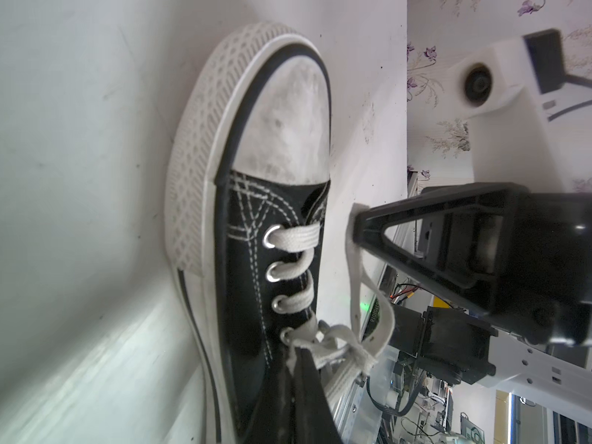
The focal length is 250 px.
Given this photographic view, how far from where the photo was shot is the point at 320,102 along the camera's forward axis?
98mm

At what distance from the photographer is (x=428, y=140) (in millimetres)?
513

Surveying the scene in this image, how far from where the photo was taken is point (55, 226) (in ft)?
0.208

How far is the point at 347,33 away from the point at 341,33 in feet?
0.040

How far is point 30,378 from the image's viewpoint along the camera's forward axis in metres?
0.069

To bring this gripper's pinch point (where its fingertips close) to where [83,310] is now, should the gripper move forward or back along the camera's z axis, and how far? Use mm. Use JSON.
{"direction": "back", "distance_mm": 20}

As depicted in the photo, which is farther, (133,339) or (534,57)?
(534,57)

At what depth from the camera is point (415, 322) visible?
0.391 m

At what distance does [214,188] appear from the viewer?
0.247 feet

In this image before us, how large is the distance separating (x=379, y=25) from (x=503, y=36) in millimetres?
262

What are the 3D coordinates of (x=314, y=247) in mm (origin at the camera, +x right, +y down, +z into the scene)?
(8, 11, 111)

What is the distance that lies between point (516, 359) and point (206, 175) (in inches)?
16.88

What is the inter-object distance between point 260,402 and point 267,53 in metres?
0.094

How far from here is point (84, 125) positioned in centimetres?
6.3

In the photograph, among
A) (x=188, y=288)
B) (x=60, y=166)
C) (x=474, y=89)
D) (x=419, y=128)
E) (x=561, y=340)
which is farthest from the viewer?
(x=419, y=128)

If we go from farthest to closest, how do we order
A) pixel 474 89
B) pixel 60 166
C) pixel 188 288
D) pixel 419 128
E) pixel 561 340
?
1. pixel 419 128
2. pixel 474 89
3. pixel 561 340
4. pixel 188 288
5. pixel 60 166

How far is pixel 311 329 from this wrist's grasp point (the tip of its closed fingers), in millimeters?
20

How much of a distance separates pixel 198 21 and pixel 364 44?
0.184 metres

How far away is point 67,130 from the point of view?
0.060 metres

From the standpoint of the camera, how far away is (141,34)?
0.231ft

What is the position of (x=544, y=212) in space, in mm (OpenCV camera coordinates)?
(129, -4, 129)

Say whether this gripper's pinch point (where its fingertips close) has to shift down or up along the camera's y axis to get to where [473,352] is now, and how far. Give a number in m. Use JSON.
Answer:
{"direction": "down", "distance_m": 0.114}

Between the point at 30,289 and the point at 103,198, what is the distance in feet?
0.089

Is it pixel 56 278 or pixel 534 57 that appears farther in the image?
pixel 534 57

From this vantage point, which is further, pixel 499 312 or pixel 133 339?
pixel 499 312

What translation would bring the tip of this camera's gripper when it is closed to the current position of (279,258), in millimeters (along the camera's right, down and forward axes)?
(-7, -36, 2)

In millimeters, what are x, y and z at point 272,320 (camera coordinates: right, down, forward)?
(-10, 38, 102)
